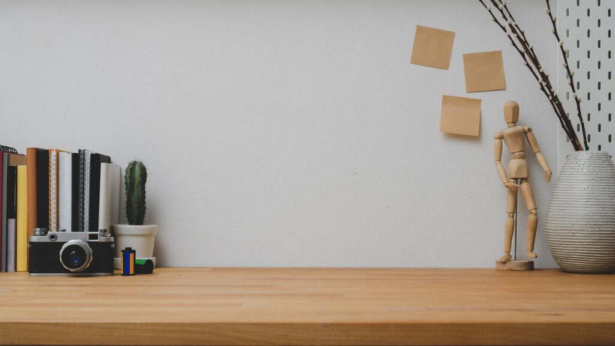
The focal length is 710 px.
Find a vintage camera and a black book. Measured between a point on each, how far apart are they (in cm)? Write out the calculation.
Vintage camera: pixel (71, 253), depth: about 123.0 cm
Black book: pixel (42, 189), depth: about 128.1 cm
Difference in the image plane: about 12.8 cm
Depth difference = 128.1 - 123.0 = 5.1 cm
Distance = sqrt(difference in the image plane^2 + depth difference^2) = sqrt(12.8^2 + 5.1^2) = 13.8 cm
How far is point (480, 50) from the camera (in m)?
1.436
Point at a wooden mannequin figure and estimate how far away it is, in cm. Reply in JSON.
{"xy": [518, 174], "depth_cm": 136.5}
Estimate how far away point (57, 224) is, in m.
1.281
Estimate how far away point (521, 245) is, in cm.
141.7
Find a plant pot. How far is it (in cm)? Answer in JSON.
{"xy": [134, 239], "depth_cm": 132.2}
